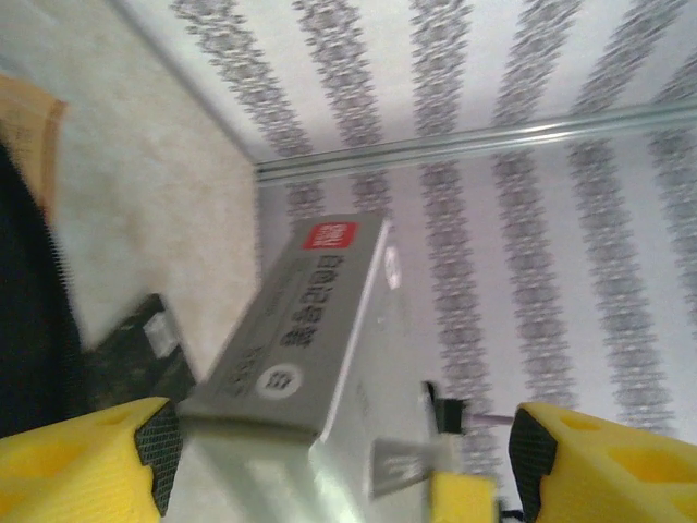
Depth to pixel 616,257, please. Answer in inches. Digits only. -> 28.5
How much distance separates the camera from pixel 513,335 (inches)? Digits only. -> 28.9
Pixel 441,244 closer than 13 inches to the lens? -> no
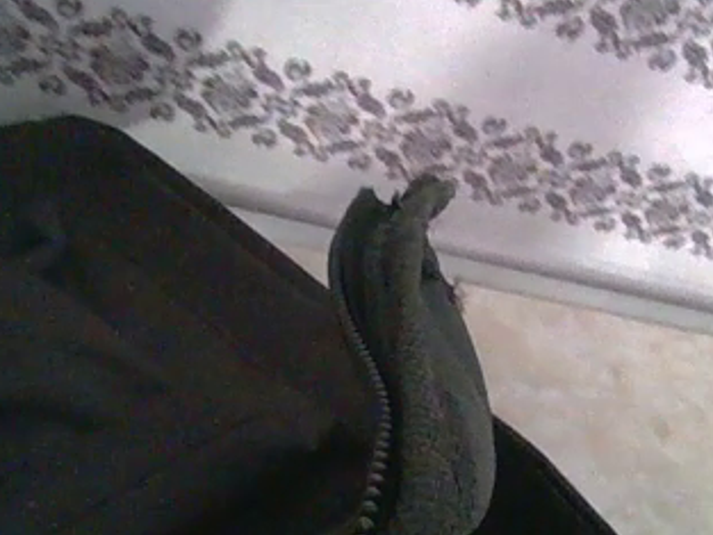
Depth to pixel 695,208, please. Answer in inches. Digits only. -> 23.3
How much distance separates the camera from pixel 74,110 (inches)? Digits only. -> 19.3
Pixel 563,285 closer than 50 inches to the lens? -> yes
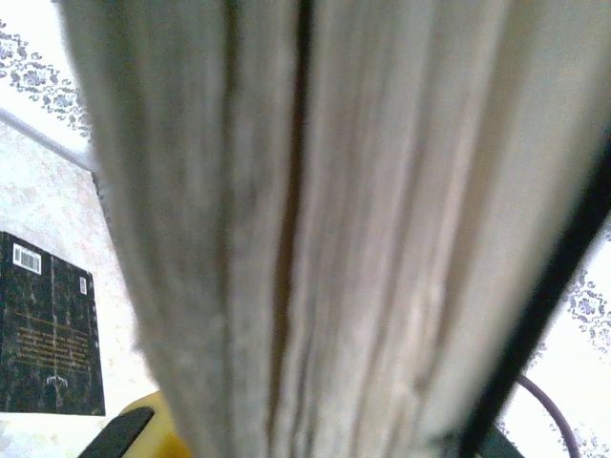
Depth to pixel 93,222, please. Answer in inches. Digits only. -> 26.4
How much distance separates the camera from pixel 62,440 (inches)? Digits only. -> 15.7
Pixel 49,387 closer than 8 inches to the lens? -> no
